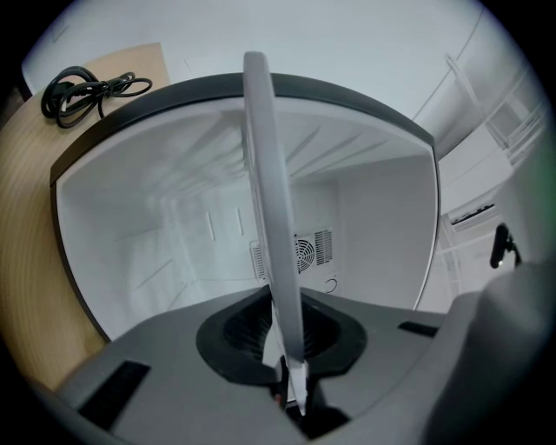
Prompt: Please estimate how far the shelf at [265, 192] lies from point [208, 211].
Response: 20.2 centimetres

Prompt: How far does the camera sit from point [393, 180]?
Response: 15.8 centimetres

Prompt: Does point [208, 211] or the shelf at [265, 192] sit farther from the camera?
Response: point [208, 211]

Prompt: So is point [350, 176] further from the camera than 9 centimetres, would you say?
Response: yep

Prompt: Let me know the depth of point [310, 127].
Response: 8.8 centimetres

Prompt: If I drew a straight line from point [393, 180] to point [334, 143], how long would it be?
Response: 12.9 centimetres

